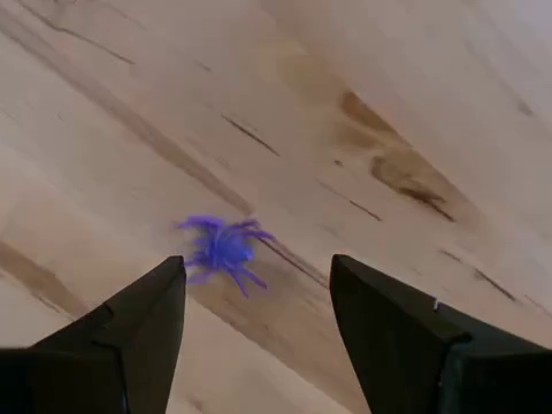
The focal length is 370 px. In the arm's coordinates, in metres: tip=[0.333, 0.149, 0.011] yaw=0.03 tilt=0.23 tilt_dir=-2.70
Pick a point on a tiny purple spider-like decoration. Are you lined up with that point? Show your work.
Tiny purple spider-like decoration: at (223, 250)
Spot straight below the gripper: (269, 243)
Offset right in the image ≈ -0.015 m
Offset up in the image ≈ -0.004 m
Image right, in the arm's axes = (cos(yaw), sin(yaw)) = (cos(0.03), sin(0.03)) = (1.000, 0.030)
Image up, in the arm's axes = (-sin(yaw), cos(yaw)) = (-0.030, 1.000)
Move = offset right * image right + offset up * image up = -0.015 * (1.000, 0.030) + (-0.004) * (-0.030, 1.000) = (-0.015, -0.004) m
Target = tip + move = (0.333, 0.149) + (-0.015, -0.004) = (0.318, 0.145) m
Distance to move = sqrt((-0.015)^2 + (-0.004)^2) = 0.016 m
Lined up (within 0.02 m)? 0.016 < 0.02, so yes
